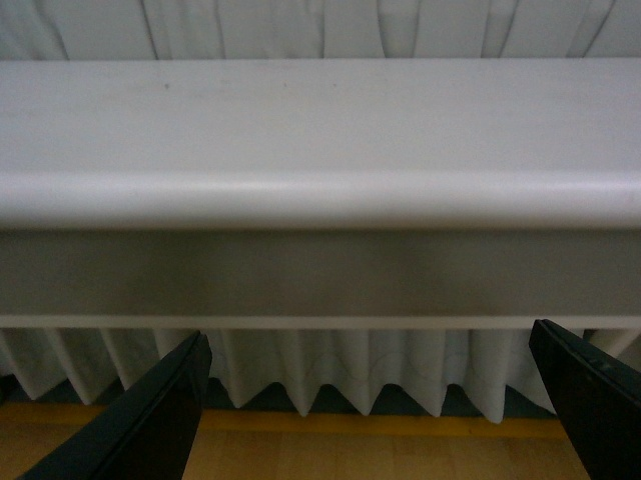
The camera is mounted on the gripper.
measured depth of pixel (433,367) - 79.6 centimeters
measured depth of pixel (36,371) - 83.2 centimeters
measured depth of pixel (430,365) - 79.9 centimeters
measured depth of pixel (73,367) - 80.1 centimeters
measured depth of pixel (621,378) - 7.4 centimeters
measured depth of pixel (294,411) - 85.2 centimeters
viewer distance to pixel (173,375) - 8.1 centimeters
